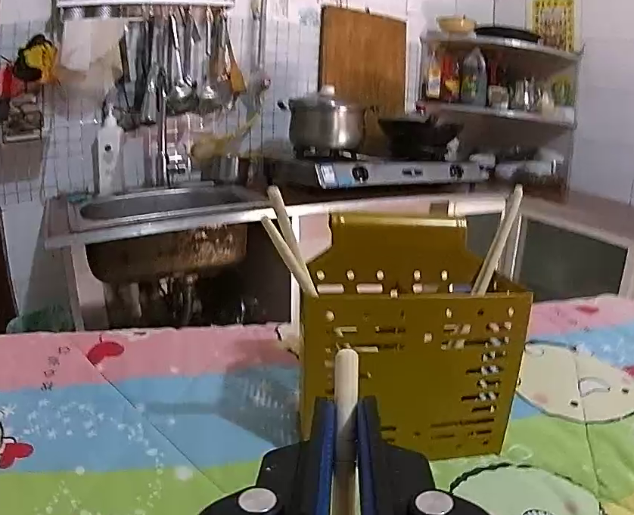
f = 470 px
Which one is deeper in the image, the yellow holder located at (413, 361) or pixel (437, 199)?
pixel (437, 199)
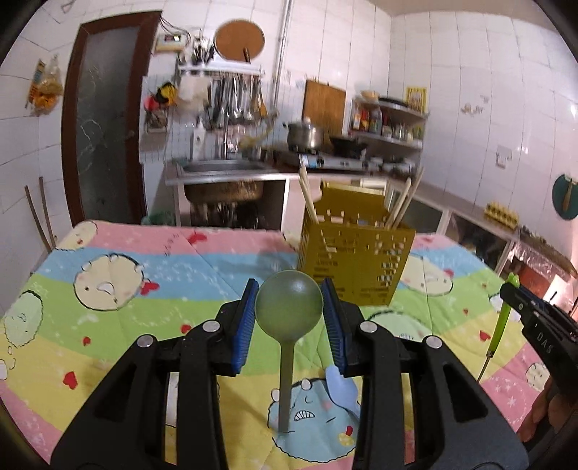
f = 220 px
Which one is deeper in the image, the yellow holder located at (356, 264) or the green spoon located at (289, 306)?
yellow holder
